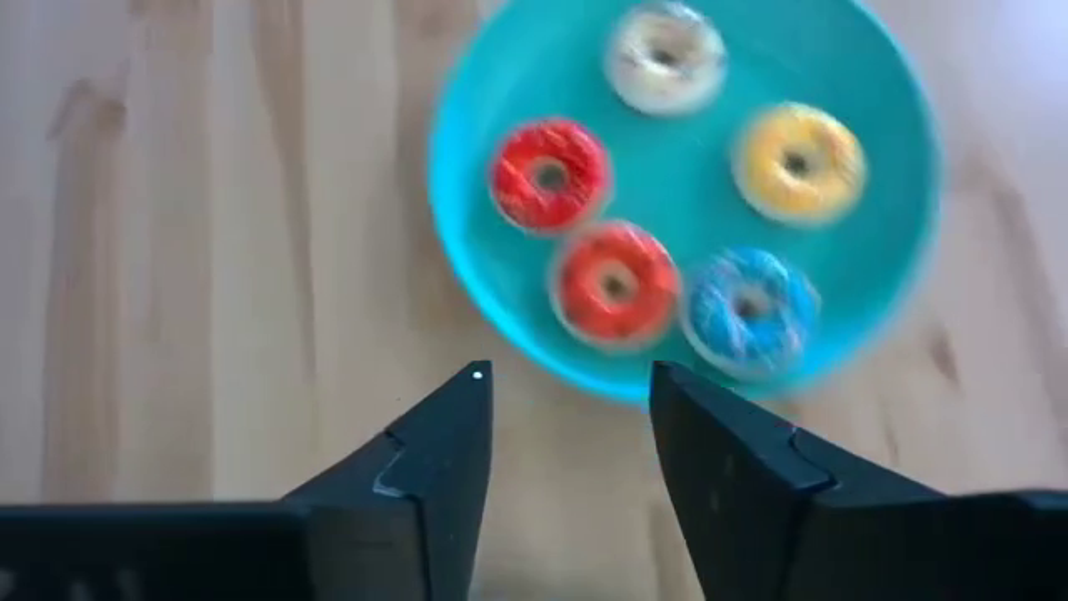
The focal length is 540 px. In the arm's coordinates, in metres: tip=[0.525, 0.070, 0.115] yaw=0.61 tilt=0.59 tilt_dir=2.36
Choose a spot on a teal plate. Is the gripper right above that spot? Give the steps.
Teal plate: at (476, 242)
Spot straight below the gripper: (590, 409)
Error right in the image ≈ -0.046 m
Error up in the image ≈ 0.068 m
Image right, in the arm's axes = (cos(yaw), sin(yaw)) = (cos(0.61), sin(0.61)) = (0.820, 0.573)
Image up, in the arm's axes = (-sin(yaw), cos(yaw)) = (-0.573, 0.820)
Move = error right × image right + error up × image up = -0.046 × (0.820, 0.573) + 0.068 × (-0.573, 0.820) = (-0.077, 0.029) m
New position = tip + move = (0.525, 0.070) + (-0.077, 0.029) = (0.448, 0.099) m
Length of the move = √((-0.077)² + 0.029²) = 0.082 m
Lined up (within 0.02 m)? 0.082 ≥ 0.02, so no
